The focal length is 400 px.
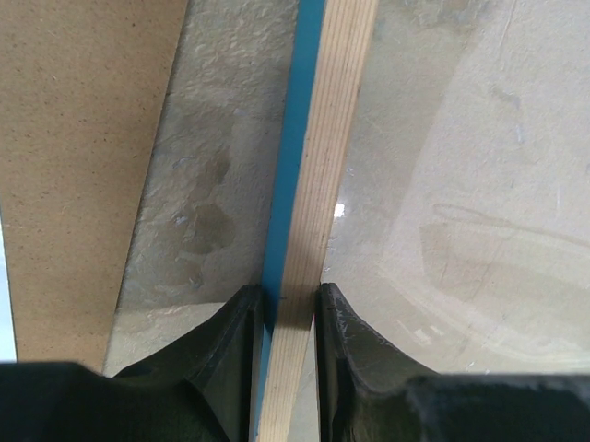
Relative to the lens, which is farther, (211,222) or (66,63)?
(211,222)

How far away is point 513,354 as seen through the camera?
0.778 feet

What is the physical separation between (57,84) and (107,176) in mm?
26

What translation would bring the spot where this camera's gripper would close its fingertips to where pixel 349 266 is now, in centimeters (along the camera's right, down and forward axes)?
(2.4, -0.8, 1.4)

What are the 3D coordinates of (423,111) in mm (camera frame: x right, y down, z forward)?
(46, -39, 139)

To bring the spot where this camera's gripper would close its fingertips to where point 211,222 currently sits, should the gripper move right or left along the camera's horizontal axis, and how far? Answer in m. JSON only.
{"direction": "left", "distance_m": 0.026}

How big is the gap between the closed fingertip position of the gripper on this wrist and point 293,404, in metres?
0.046

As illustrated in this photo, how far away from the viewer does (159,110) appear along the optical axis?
0.363 ft

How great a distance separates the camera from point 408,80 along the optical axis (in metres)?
0.132

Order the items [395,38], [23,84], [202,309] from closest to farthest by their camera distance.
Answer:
[23,84], [395,38], [202,309]

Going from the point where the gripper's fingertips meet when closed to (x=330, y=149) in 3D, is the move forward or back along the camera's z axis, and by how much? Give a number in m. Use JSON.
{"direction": "back", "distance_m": 0.034}

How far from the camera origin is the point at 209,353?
83 millimetres

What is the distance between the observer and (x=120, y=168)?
114 mm

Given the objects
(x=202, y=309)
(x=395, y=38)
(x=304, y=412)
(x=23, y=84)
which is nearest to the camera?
(x=23, y=84)

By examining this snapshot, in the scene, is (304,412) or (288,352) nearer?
(288,352)

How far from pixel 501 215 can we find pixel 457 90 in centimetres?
6.8

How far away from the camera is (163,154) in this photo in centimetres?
11.8

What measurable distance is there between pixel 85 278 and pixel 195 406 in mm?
78

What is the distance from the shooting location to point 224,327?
3.90 inches

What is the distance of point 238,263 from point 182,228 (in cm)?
2.5

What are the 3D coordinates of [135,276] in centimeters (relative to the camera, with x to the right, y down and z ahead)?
(-5.3, 1.9, 13.5)

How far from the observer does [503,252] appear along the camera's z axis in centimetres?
18.9

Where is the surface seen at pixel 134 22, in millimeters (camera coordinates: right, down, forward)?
(-40, -49, 100)

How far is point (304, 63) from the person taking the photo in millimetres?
110

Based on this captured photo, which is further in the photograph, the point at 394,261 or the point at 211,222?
the point at 394,261

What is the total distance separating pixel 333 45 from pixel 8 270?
11.2 centimetres

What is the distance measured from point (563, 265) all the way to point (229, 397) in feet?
0.666
